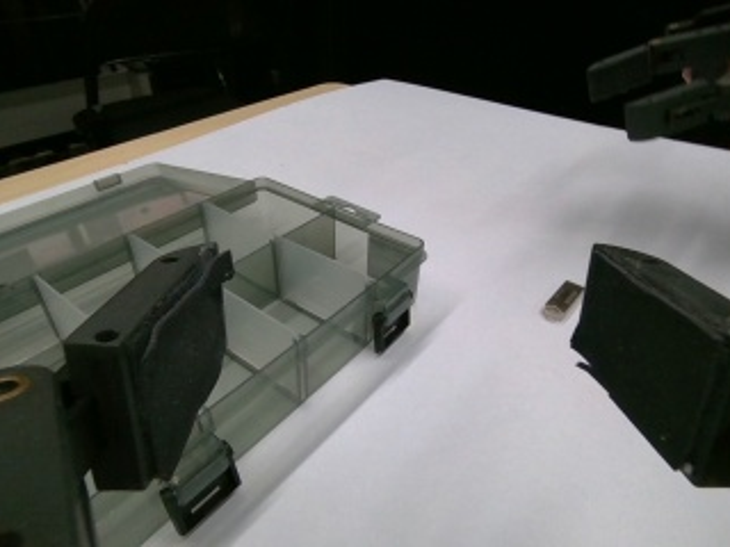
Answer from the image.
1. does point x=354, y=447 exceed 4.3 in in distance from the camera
Yes
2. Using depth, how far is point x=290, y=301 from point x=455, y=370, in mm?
I'd say 99 mm.
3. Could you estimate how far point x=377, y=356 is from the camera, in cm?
About 25.4 cm from the camera.
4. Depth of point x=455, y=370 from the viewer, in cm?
Looks like 24.7 cm.
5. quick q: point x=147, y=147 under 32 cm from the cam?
No
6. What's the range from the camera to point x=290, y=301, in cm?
Depth: 28.2 cm.
